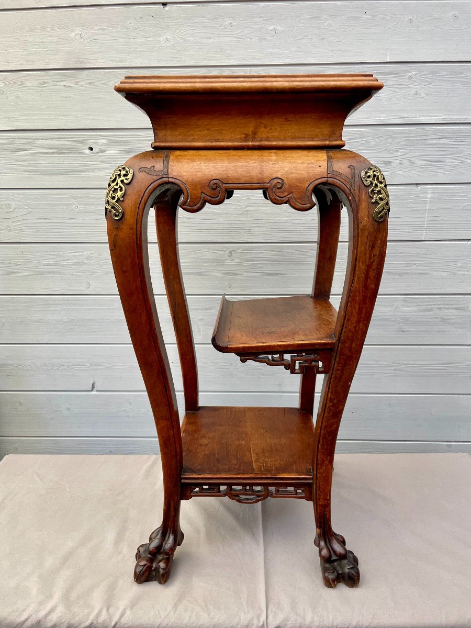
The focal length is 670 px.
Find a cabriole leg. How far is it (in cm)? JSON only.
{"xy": [147, 347], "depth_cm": 116.2}
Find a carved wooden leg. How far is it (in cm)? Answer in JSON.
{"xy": [347, 358], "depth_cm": 115.6}
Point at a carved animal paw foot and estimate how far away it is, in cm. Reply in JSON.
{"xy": [157, 556], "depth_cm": 128.1}
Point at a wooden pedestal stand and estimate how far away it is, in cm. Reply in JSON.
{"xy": [252, 330], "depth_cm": 123.4}
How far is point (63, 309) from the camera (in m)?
1.721
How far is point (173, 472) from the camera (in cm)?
124.5
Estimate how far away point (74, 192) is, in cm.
162.9
